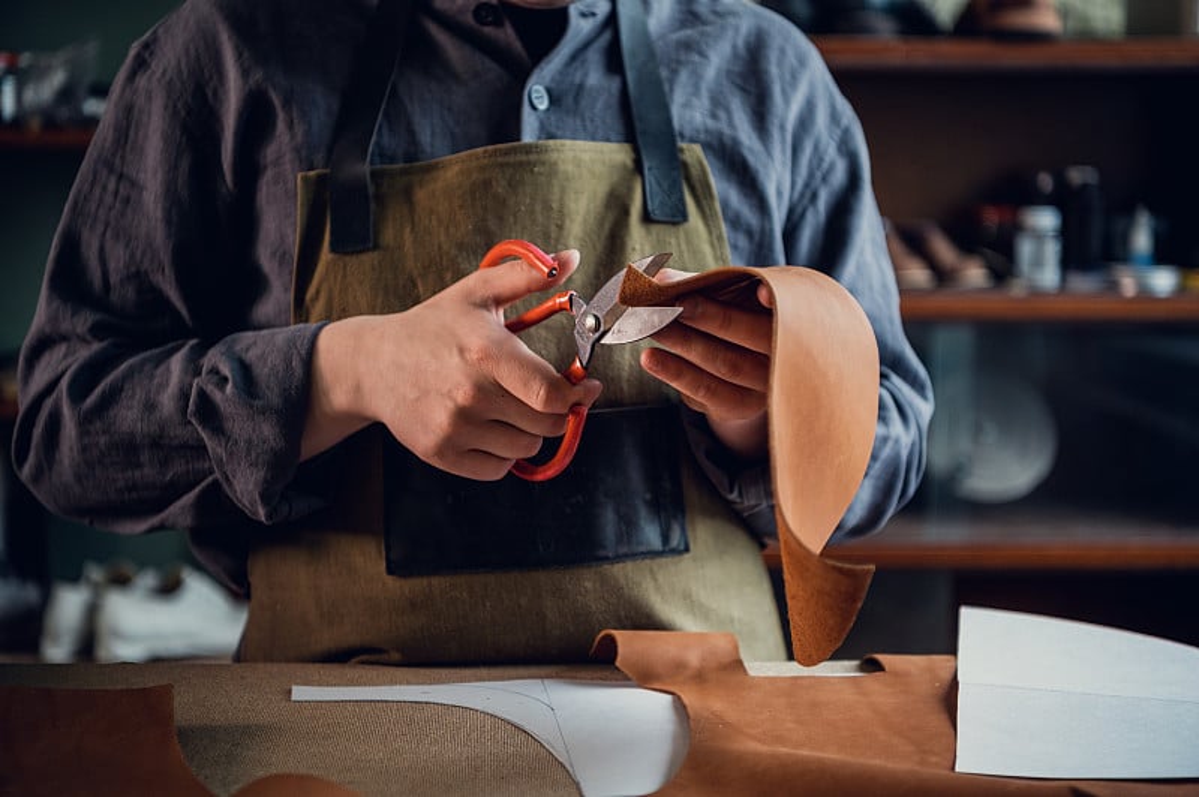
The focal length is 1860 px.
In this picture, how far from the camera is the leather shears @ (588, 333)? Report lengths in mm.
1213
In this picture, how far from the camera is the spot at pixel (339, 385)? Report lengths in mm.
1281
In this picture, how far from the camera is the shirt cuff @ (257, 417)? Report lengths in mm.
1295
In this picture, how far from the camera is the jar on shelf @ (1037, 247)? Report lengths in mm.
2544
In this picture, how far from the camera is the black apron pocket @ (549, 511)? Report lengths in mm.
1376
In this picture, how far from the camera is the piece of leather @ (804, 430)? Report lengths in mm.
1087
